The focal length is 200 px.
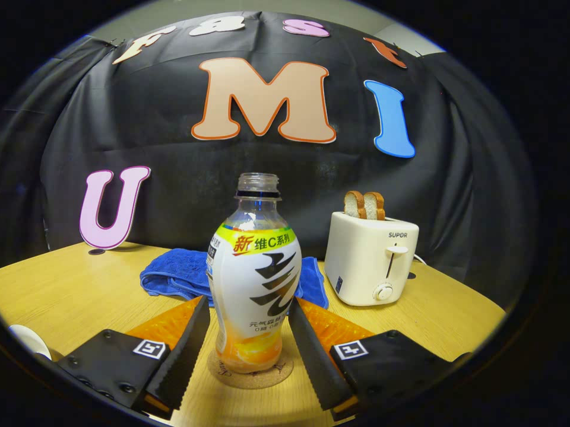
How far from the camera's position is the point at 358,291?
0.279 metres

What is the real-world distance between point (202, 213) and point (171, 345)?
0.496 m

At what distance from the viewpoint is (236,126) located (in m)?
0.435

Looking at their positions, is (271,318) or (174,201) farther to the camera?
(174,201)

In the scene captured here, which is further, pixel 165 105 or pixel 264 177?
pixel 165 105

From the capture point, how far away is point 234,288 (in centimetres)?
9.4

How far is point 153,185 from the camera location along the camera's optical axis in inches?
18.54

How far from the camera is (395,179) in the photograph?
0.567m

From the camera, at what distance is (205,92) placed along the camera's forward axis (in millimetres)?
412

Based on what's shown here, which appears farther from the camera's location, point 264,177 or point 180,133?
point 180,133

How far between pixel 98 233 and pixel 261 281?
0.639 metres

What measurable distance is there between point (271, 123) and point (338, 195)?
0.990 ft

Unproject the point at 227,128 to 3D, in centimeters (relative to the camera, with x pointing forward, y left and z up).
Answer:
(43.1, 14.0, 25.5)

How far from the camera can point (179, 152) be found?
457 millimetres

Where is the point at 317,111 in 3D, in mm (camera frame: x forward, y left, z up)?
(473, -109, 334)

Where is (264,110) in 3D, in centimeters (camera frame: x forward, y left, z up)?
(44.0, 4.3, 31.9)

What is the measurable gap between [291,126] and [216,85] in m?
0.253

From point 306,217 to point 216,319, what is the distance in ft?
1.308

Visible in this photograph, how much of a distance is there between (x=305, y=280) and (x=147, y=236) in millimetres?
517

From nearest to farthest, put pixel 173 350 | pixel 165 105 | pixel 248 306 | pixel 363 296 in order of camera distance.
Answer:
pixel 173 350 → pixel 248 306 → pixel 363 296 → pixel 165 105

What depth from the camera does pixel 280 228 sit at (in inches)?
4.32

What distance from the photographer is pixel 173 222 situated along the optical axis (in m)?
0.504

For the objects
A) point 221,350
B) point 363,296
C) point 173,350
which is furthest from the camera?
point 363,296
